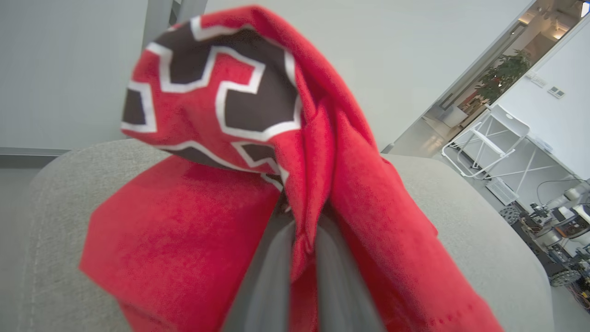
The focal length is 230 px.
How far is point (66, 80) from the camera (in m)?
0.390
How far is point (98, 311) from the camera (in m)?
0.128
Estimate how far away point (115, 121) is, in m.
0.485
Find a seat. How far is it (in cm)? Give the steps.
Location: (496, 113)
Edges: (471, 126), (503, 159)
Apparent span = sqrt((503 - 471)**2 + (159 - 126)**2) = 46 px
Actual span ~ 53.5 cm
Distance = focal length * actual span / apparent span = 230 * 53.5 / 46 = 267.5 cm
